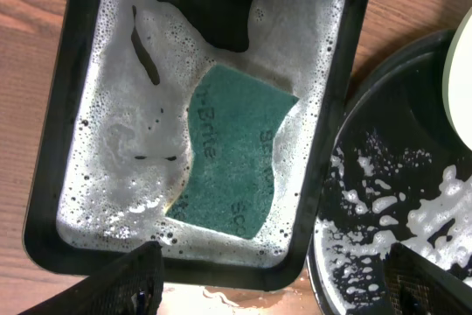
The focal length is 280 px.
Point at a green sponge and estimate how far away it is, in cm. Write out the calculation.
Pixel: (240, 108)
Edge pixels: (212, 229), (250, 77)
Apparent span = sqrt((250 - 212)**2 + (229 - 77)**2) = 157 px
Physical span ~ 11.4 cm
Distance from the camera = focal length * physical span / apparent span = 280 * 11.4 / 157 = 20.3 cm
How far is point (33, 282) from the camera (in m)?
0.208
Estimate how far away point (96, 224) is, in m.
0.204
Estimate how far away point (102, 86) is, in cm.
19.6
